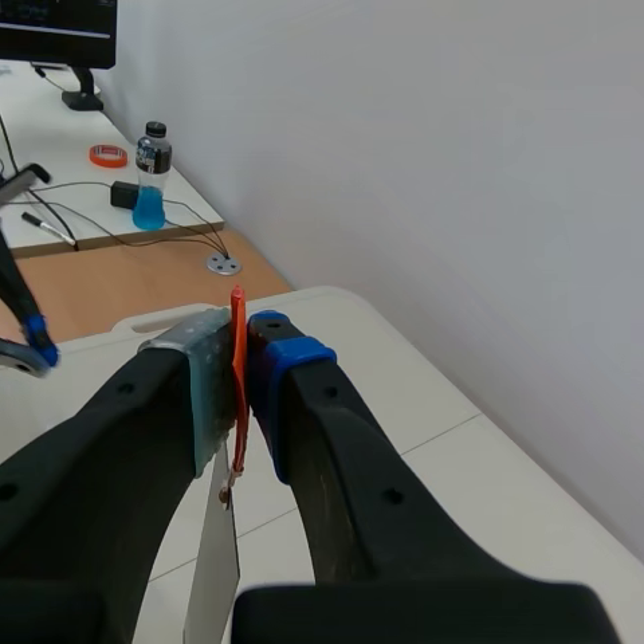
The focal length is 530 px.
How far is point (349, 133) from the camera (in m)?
0.863
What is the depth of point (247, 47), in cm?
102.2
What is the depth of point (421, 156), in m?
0.762
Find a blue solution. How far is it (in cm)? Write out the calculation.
Location: (148, 215)
Edge pixels: (149, 187), (149, 230)
Apparent size = 230 - 187 = 43 px
Actual size ≈ 8.9 cm
Depth = focal length * actual size / apparent size = 530 * 8.9 / 43 = 109.7 cm
